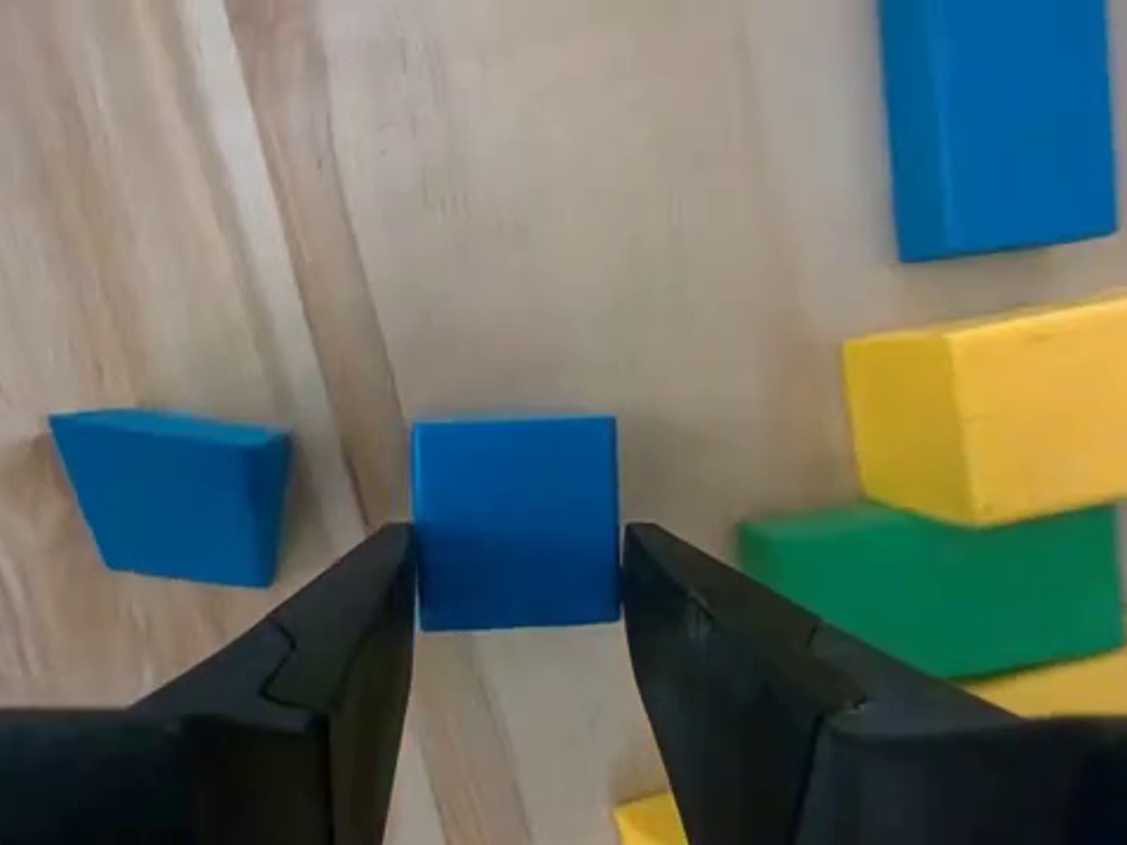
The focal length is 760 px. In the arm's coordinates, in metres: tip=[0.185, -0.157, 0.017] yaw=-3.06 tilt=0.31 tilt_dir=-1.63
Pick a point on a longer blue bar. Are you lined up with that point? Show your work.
Longer blue bar: at (999, 123)
Where the gripper would land: (528, 562)
Offset right in the image ≈ 0.082 m
Offset up in the image ≈ 0.070 m
Image right, in the arm's axes = (cos(yaw), sin(yaw)) = (cos(-3.06), sin(-3.06)) = (-0.997, -0.082)
Image up, in the arm's axes = (-sin(yaw), cos(yaw)) = (0.082, -0.997)
Move = offset right × image right + offset up × image up = 0.082 × (-0.997, -0.082) + 0.070 × (0.082, -0.997) = (-0.076, -0.077) m
Target = tip + move = (0.185, -0.157) + (-0.076, -0.077) = (0.109, -0.234) m
Distance to move = √((-0.076)² + (-0.077)²) = 0.108 m
Lined up (within 0.02 m)? 0.108 ≥ 0.02, so no
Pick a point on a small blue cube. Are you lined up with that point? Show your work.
Small blue cube: at (517, 517)
Where the gripper would land: (528, 562)
Offset right in the image ≈ -0.001 m
Offset up in the image ≈ 0.007 m
Image right, in the arm's axes = (cos(yaw), sin(yaw)) = (cos(-3.06), sin(-3.06)) = (-0.997, -0.082)
Image up, in the arm's axes = (-sin(yaw), cos(yaw)) = (0.082, -0.997)
Move = offset right × image right + offset up × image up = -0.001 × (-0.997, -0.082) + 0.007 × (0.082, -0.997) = (0.002, -0.007) m
Target = tip + move = (0.185, -0.157) + (0.002, -0.007) = (0.187, -0.164) m
Distance to move = √(0.002² + (-0.007)²) = 0.007 m
Lined up (within 0.02 m)? 0.007 < 0.02, so yes
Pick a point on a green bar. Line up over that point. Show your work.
Green bar: at (935, 590)
Where the gripper would land: (528, 562)
Offset right in the image ≈ 0.070 m
Offset up in the image ≈ -0.009 m
Image right, in the arm's axes = (cos(yaw), sin(yaw)) = (cos(-3.06), sin(-3.06)) = (-0.997, -0.082)
Image up, in the arm's axes = (-sin(yaw), cos(yaw)) = (0.082, -0.997)
Move = offset right × image right + offset up × image up = 0.070 × (-0.997, -0.082) + (-0.009) × (0.082, -0.997) = (-0.071, 0.003) m
Target = tip + move = (0.185, -0.157) + (-0.071, 0.003) = (0.114, -0.154) m
Distance to move = √((-0.071)² + 0.003²) = 0.071 m
Lined up to begin with (within 0.02 m)? 0.071 ≥ 0.02, so no
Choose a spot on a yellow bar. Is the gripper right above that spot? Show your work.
Yellow bar: at (1041, 428)
Where the gripper would land: (528, 562)
Offset right in the image ≈ 0.077 m
Offset up in the image ≈ 0.019 m
Image right, in the arm's axes = (cos(yaw), sin(yaw)) = (cos(-3.06), sin(-3.06)) = (-0.997, -0.082)
Image up, in the arm's axes = (-sin(yaw), cos(yaw)) = (0.082, -0.997)
Move = offset right × image right + offset up × image up = 0.077 × (-0.997, -0.082) + 0.019 × (0.082, -0.997) = (-0.075, -0.025) m
Target = tip + move = (0.185, -0.157) + (-0.075, -0.025) = (0.110, -0.182) m
Distance to move = √((-0.075)² + (-0.025)²) = 0.079 m
Lined up (within 0.02 m)? 0.079 ≥ 0.02, so no
